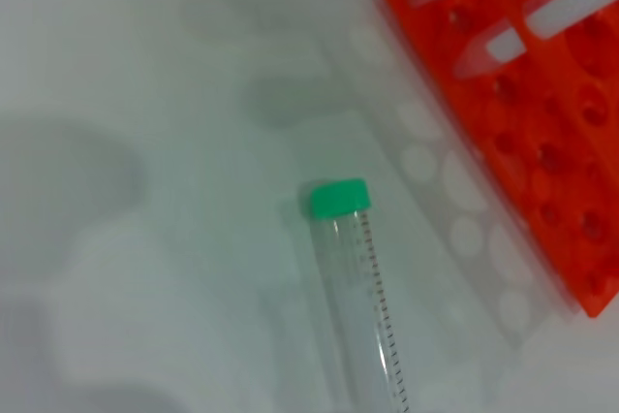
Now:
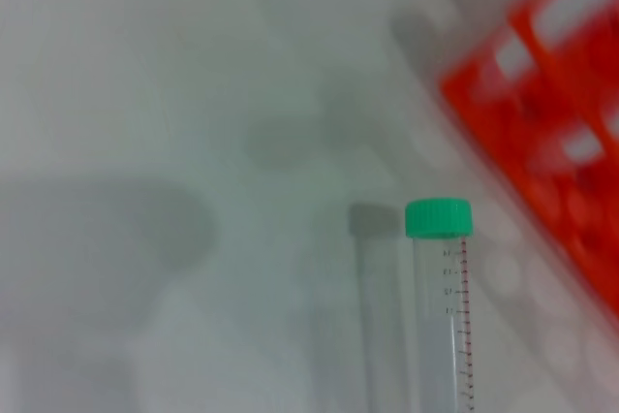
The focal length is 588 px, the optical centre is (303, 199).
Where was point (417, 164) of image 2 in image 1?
[352, 60]
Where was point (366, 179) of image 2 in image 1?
[302, 67]
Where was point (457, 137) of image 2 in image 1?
[393, 40]
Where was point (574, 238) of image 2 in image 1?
[492, 145]
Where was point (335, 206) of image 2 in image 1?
[270, 88]
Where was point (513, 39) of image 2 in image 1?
out of view
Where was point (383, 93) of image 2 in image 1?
out of view
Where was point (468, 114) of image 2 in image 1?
[405, 17]
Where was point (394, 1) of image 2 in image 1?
out of view
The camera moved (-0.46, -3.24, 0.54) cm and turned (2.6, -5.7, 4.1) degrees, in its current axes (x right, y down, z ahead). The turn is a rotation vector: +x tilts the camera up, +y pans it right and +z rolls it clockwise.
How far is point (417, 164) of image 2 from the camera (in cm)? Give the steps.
Match in image 1: (352, 60)
Lens distortion: small
Corrected for the turn = (352, 60) rotated by (-2.6, 5.7, -4.1) degrees = (402, 81)
Disparity in y = 81 − 164 = -83 px
Pixels from centre = 81 − 199 = -118 px
Depth = (focal length × move down − pixels from centre × move ahead) ÷ disparity = (588 × (-3.24) − (-118) × 0.54) ÷ (-83) = (-1905.12 − (-63.72)) ÷ (-83) = -1841.4 ÷ (-83) = 22.2 cm
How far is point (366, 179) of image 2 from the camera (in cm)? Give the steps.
Match in image 1: (302, 67)
Lens distortion: small
Corrected for the turn = (302, 67) rotated by (-2.6, 5.7, -4.1) degrees = (352, 93)
Disparity in y = 93 − 179 = -86 px
Pixels from centre = 93 − 199 = -106 px
Depth = (focal length × move down − pixels from centre × move ahead) ÷ disparity = (588 × (-3.24) − (-106) × 0.54) ÷ (-86) = (-1905.12 − (-57.24)) ÷ (-86) = -1847.88 ÷ (-86) = 21.5 cm
